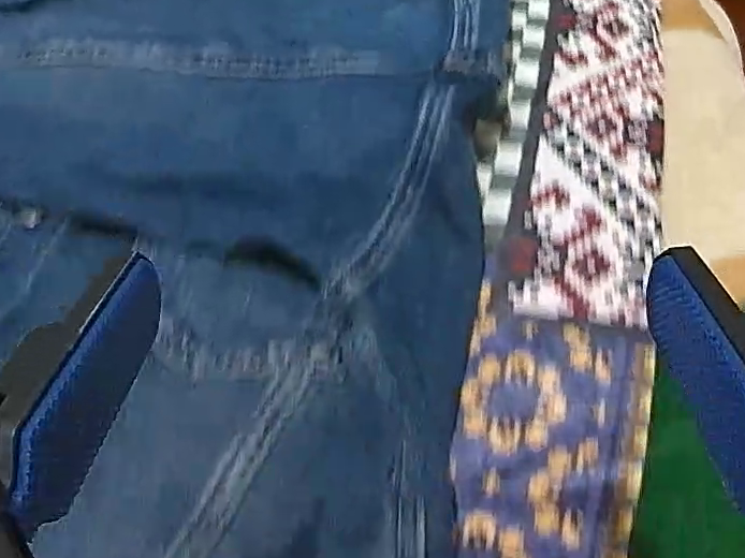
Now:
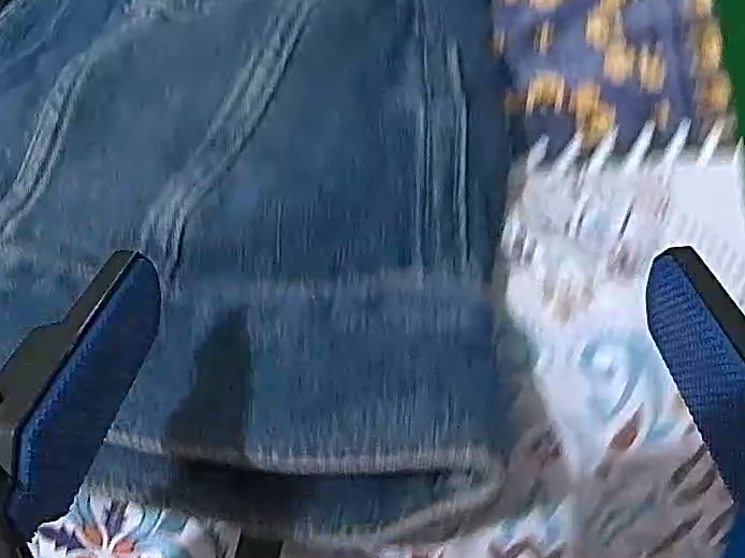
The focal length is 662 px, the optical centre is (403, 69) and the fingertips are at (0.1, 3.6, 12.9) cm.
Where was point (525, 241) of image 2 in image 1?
out of view
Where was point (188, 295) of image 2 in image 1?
out of view
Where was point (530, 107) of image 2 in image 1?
[466, 539]
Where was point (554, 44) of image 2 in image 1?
[498, 491]
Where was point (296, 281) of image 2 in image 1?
out of view
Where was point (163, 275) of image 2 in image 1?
out of view
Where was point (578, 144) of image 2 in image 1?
out of view
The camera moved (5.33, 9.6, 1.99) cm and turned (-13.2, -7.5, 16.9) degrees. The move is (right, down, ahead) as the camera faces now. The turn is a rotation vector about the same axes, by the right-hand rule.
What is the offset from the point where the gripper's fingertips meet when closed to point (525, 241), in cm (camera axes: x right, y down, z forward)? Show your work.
Match in image 1: out of view, so can't triangulate
Depth: about 16.1 cm
Right of the camera: about 3.1 cm
Down from the camera: about 4.3 cm
From the fingertips = (right, down, depth) - fingertips = (3.1, 4.3, 16.1) - (0.1, 3.6, 12.9) = (3.0, 0.7, 3.2) cm
Would closing now pinch that exact spot? no
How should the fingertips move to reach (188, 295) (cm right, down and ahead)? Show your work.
Match in image 1: out of view, so can't triangulate
Depth: about 13.9 cm
Right of the camera: about -4.9 cm
Down from the camera: about 5.2 cm
From the fingertips = (right, down, depth) - fingertips = (-4.9, 5.2, 13.9) - (0.1, 3.6, 12.9) = (-5.0, 1.6, 1.0) cm
Would closing now pinch that exact spot? no
